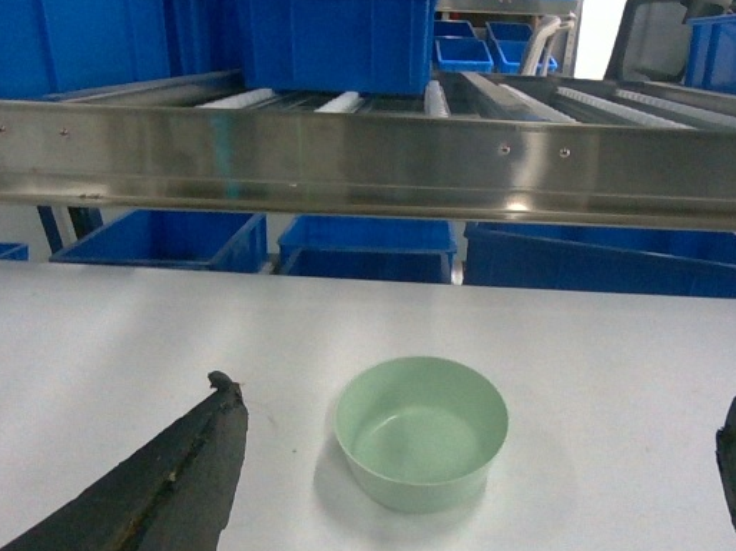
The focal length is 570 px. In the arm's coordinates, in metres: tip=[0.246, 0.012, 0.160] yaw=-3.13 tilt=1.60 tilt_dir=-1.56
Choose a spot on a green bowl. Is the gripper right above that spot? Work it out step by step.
Green bowl: pixel (423, 431)
Going straight down, the gripper lands: below the picture
Offset right in the picture: about -0.014 m
Offset up in the picture: about 0.250 m
Picture right, in the arm's axes = (cos(yaw), sin(yaw)) = (cos(-3.13), sin(-3.13)) = (-1.000, -0.012)
Picture up, in the arm's axes = (-sin(yaw), cos(yaw)) = (0.012, -1.000)
Move = offset right * picture right + offset up * picture up = -0.014 * (-1.000, -0.012) + 0.250 * (0.012, -1.000) = (0.017, -0.250) m
Goal = tip + move = (0.246, 0.012) + (0.017, -0.250) = (0.263, -0.238) m
Length of the move = sqrt(0.017^2 + (-0.250)^2) = 0.251 m
Lined up (within 0.02 m)? 0.251 >= 0.02, so no
